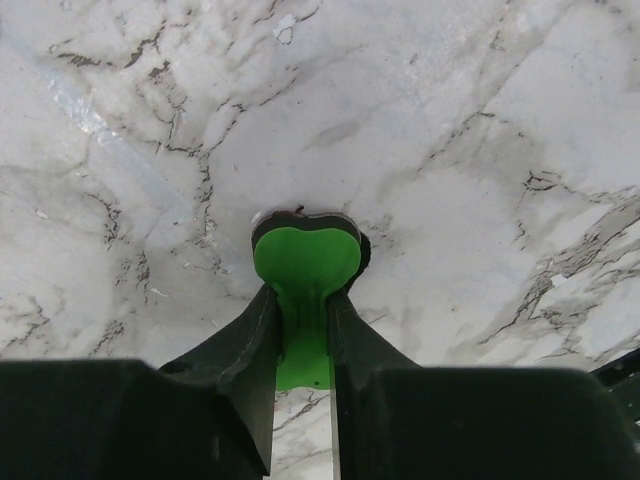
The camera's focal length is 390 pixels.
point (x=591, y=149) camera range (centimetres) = 14
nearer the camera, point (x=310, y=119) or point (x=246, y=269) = point (x=310, y=119)
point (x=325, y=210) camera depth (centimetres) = 14
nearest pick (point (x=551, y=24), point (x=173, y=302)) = point (x=551, y=24)
